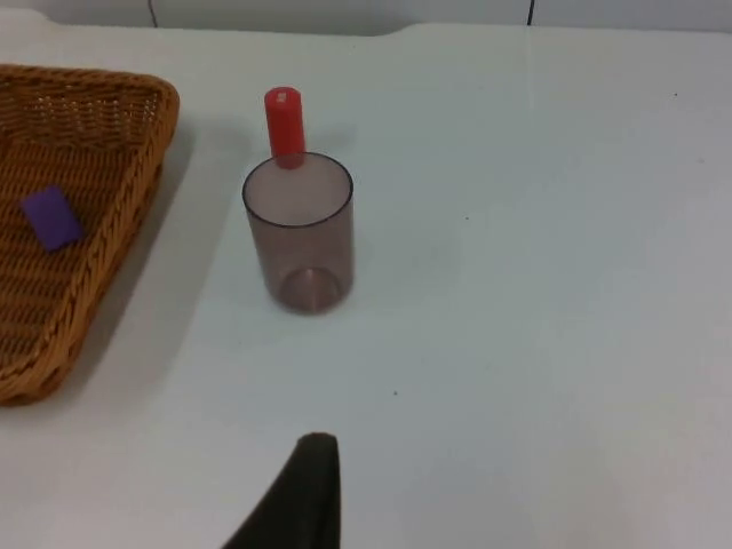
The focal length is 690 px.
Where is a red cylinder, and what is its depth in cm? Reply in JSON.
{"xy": [284, 122], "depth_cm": 55.6}
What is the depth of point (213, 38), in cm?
73.0
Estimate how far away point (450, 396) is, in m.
0.444
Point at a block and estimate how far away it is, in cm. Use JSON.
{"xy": [52, 217], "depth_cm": 51.1}
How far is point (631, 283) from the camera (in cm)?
50.2
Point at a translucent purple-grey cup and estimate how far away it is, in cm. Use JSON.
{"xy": [300, 233], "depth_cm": 41.9}
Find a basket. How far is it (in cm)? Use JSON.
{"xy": [104, 79], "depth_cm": 56.2}
